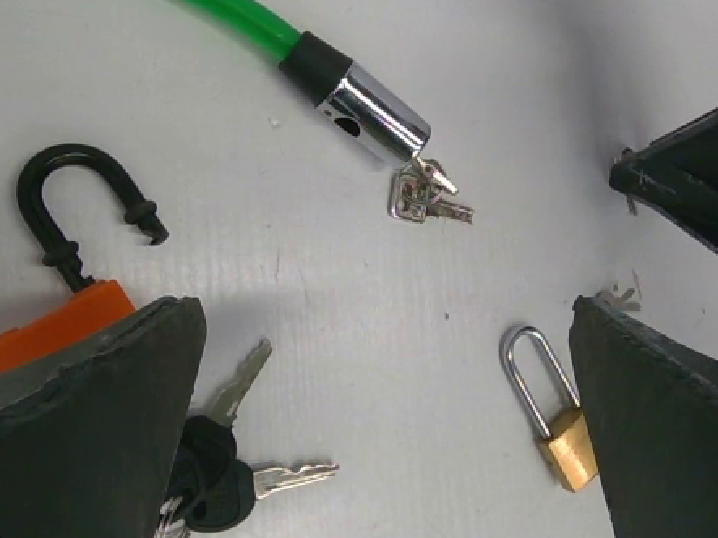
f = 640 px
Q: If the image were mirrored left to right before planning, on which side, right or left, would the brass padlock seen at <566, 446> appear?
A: Left
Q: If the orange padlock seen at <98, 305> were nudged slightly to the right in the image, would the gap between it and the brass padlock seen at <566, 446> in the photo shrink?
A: Yes
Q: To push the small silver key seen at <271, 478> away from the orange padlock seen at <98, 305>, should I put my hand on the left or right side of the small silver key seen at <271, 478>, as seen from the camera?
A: Left
